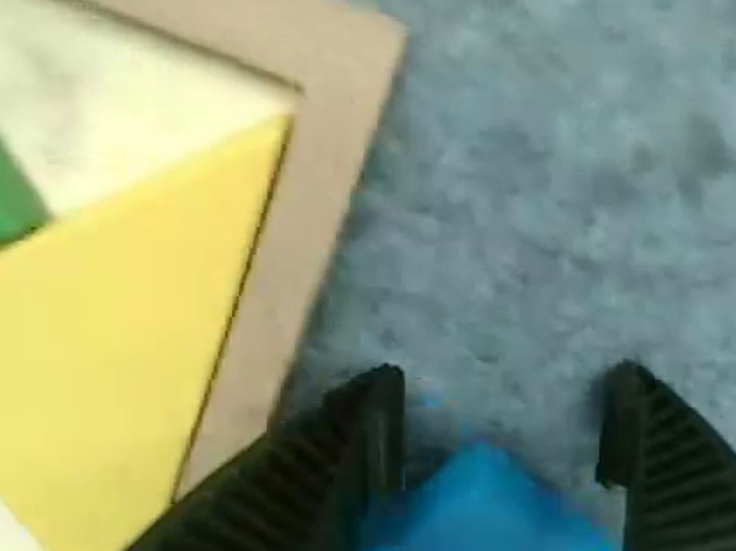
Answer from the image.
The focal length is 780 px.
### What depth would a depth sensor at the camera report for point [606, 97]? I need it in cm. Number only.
9.7

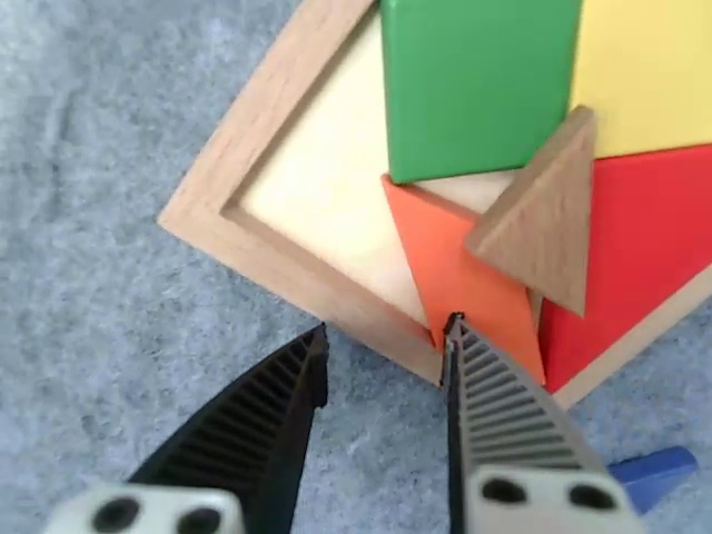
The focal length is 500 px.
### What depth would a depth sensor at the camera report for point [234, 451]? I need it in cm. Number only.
8.8

